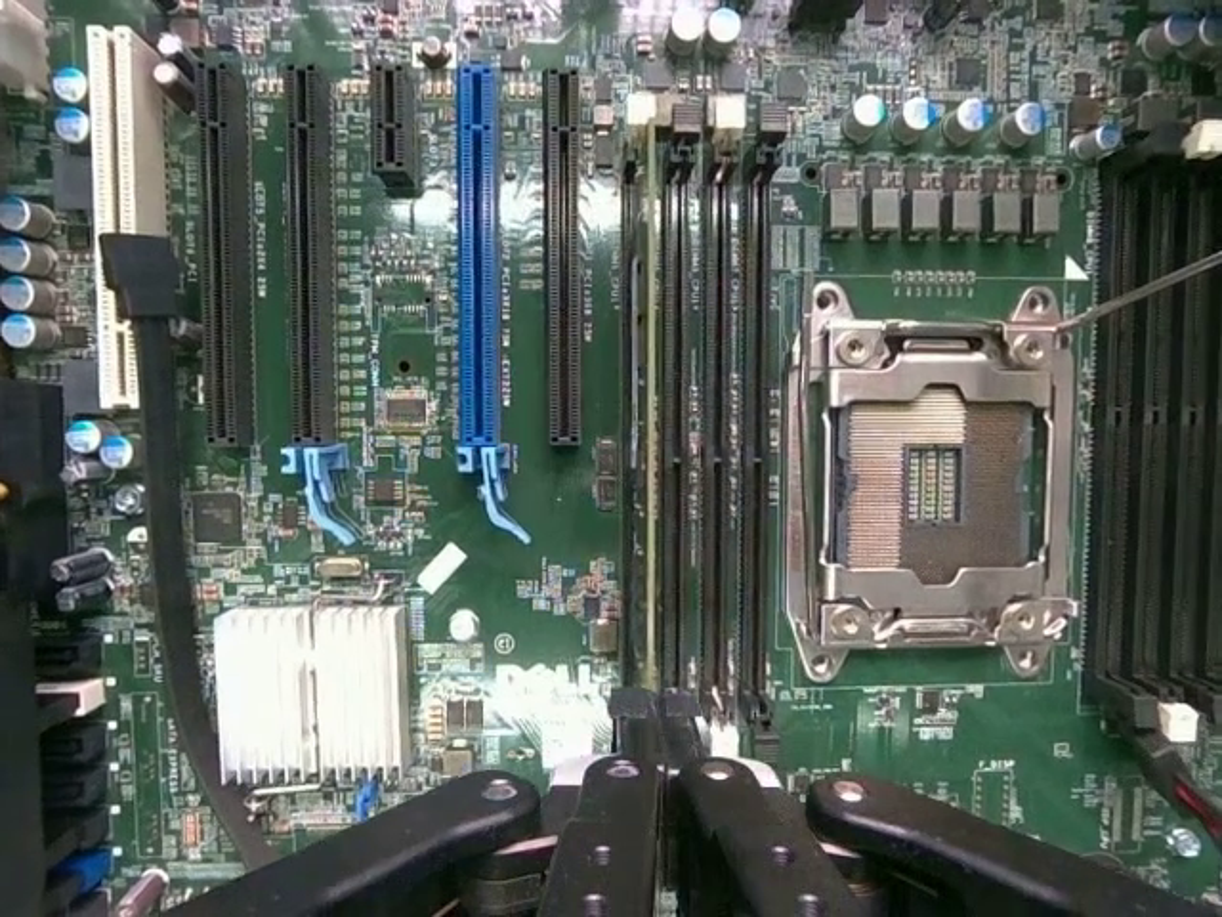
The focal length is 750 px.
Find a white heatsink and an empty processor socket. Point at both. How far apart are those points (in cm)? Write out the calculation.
White heatsink: at (308, 692), depth: about 18.2 cm
Empty processor socket: at (930, 486), depth: about 19.4 cm
Offset across the image: about 16.4 cm
Depth offset = 19.4 - 18.2 = 1.2 cm
Total distance = sqrt(offset across the image^2 + depth offset^2) = sqrt(16.4^2 + 1.2^2) = 16.4 cm
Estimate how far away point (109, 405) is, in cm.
17.1
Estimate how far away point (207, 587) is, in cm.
18.8
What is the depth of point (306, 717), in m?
0.183
